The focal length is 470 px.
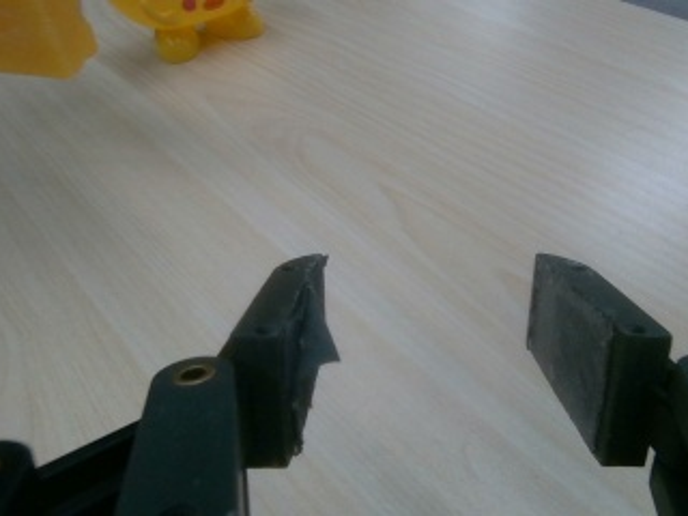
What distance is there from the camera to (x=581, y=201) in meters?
0.247

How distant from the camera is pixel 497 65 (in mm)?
344

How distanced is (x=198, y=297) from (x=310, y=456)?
9.3 centimetres

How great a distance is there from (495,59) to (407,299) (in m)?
0.237

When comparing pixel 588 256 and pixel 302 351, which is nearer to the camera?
pixel 302 351

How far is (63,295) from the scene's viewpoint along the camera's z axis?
230 millimetres

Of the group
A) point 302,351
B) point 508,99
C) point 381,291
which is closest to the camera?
point 302,351

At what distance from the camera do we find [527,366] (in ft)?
0.617

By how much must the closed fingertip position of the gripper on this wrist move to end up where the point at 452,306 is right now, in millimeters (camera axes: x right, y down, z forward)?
(31, 16, 99)

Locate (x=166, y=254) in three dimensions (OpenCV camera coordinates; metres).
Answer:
(-0.088, -0.002, 0.242)

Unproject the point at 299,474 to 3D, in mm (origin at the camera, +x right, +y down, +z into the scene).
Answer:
(-15, 77, 169)

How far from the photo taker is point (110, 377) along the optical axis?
0.657 ft

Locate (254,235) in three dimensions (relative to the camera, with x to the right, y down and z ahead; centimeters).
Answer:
(-4.5, -1.2, 24.7)

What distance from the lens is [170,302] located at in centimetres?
22.3

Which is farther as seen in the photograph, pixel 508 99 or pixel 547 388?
pixel 508 99

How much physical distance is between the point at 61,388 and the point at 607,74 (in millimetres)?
385

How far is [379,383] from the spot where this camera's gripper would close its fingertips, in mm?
89

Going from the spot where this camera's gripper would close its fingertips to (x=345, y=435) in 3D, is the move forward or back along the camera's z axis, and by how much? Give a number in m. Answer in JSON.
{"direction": "forward", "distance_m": 0.066}

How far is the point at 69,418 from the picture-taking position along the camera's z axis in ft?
0.623

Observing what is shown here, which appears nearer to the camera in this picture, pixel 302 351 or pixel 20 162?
pixel 302 351

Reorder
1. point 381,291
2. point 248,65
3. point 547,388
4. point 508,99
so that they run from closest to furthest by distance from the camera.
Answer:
1. point 547,388
2. point 381,291
3. point 508,99
4. point 248,65

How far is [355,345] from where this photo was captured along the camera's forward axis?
0.659ft

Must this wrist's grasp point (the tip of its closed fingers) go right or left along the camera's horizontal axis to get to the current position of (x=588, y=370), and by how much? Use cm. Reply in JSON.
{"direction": "right", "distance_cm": 2.2}

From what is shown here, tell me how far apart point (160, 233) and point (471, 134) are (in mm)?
193

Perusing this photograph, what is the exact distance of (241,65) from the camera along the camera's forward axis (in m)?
0.362

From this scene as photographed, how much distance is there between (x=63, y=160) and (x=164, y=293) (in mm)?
135

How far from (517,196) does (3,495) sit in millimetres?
247
